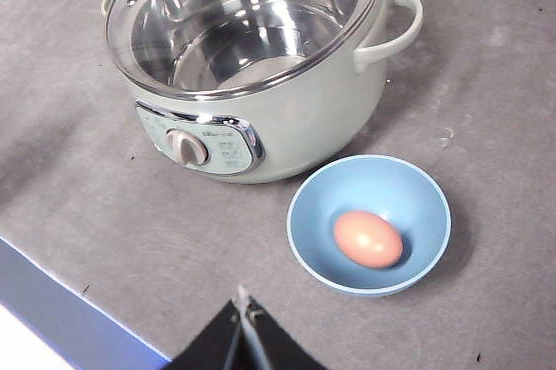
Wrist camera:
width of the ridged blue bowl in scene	11.9cm
